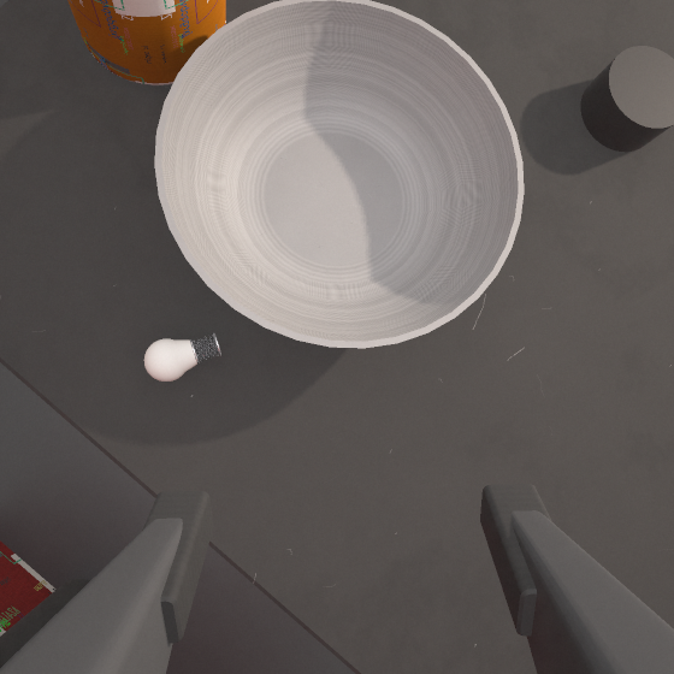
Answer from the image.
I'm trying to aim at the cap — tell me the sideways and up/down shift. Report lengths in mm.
157 millimetres right, 68 millimetres up
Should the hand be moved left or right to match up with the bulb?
left
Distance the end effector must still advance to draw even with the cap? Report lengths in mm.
255 millimetres
